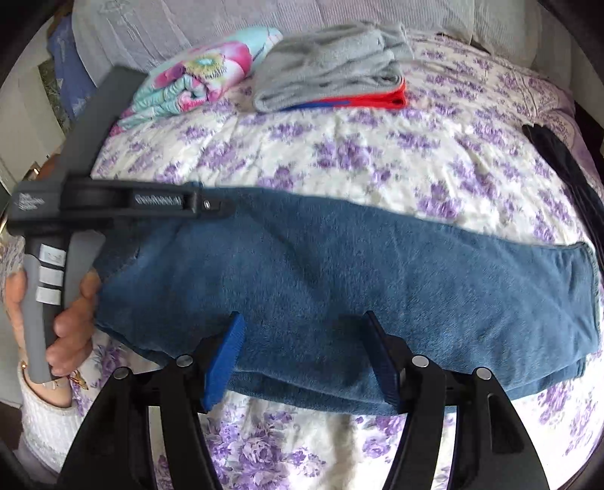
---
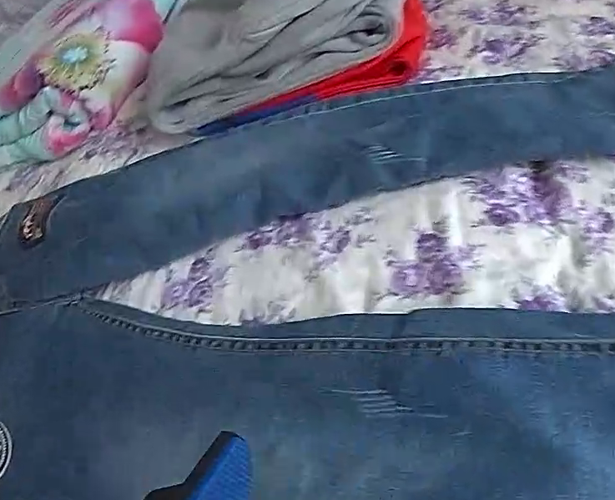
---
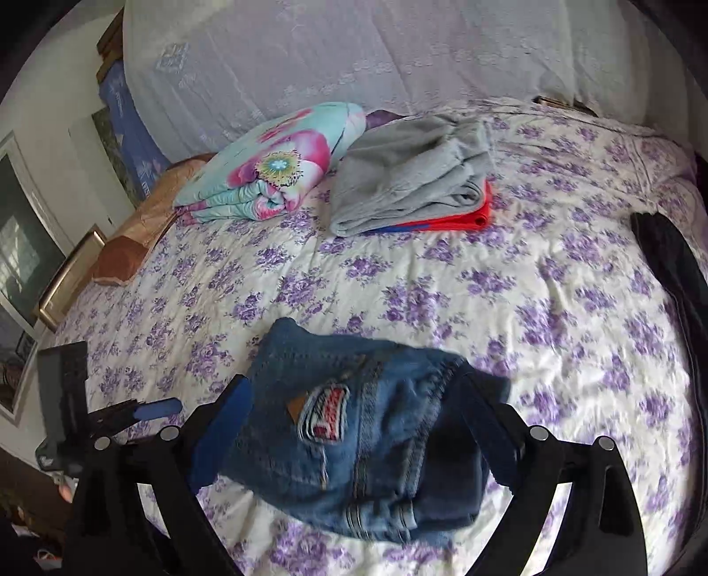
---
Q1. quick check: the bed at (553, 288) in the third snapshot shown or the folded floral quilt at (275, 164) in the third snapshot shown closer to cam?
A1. The bed.

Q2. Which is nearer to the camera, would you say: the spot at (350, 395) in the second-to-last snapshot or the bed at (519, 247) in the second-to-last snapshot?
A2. The spot at (350, 395) in the second-to-last snapshot.

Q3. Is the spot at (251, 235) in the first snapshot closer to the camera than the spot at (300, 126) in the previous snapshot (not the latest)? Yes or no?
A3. Yes.

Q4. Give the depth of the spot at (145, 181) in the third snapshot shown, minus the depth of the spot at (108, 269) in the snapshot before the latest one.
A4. 27.2 inches.

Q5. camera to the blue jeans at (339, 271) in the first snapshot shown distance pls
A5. 5.3 inches.

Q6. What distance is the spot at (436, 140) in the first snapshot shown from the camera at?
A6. 9.3 inches.

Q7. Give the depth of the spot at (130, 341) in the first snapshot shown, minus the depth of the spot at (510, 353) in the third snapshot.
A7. -4.2 inches.

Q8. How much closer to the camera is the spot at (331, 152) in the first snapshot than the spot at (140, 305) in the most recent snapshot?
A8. 8.2 inches.

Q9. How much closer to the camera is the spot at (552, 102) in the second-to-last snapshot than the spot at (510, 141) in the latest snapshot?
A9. 4.7 inches.

